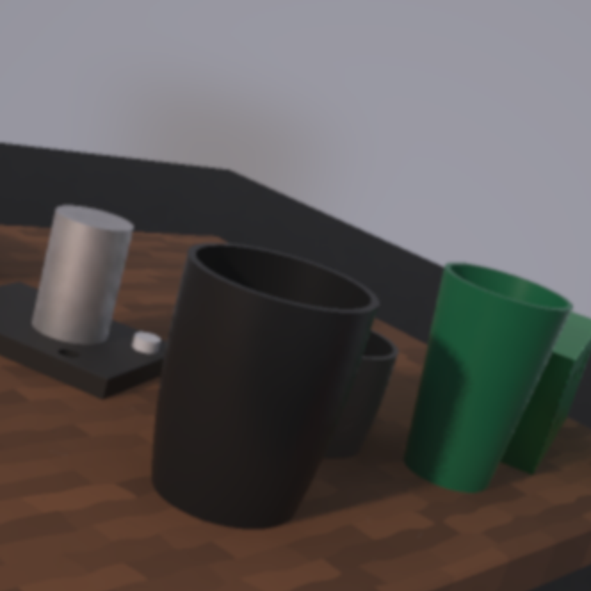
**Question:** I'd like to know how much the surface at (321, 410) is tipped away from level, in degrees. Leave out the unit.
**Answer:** 87

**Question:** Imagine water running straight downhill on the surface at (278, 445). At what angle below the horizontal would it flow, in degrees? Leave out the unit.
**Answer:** 85

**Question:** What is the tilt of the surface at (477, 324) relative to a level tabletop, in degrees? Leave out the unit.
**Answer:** 84

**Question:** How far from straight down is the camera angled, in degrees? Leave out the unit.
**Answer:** 76

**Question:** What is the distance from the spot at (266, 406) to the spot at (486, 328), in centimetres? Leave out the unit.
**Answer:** 15.3

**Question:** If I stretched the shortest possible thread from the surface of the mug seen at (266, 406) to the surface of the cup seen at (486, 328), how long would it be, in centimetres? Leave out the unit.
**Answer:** 7.5

